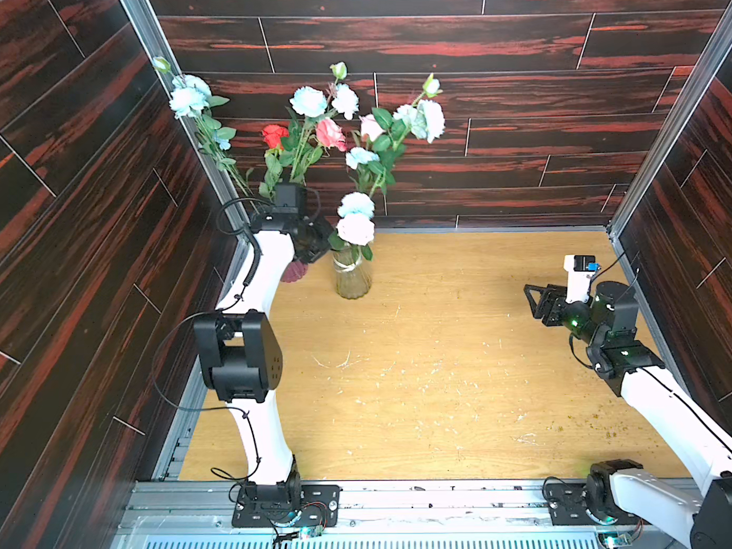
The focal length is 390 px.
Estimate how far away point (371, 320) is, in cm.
102.2
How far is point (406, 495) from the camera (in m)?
0.782
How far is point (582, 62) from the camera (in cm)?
85.1
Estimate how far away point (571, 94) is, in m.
0.908
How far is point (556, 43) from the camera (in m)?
0.819
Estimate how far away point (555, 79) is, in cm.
87.5
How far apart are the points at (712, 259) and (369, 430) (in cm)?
84.3
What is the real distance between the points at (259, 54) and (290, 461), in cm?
82.8
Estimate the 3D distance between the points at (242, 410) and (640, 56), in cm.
104.4
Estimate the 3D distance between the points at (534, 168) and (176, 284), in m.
0.962
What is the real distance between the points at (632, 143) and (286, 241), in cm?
91.8
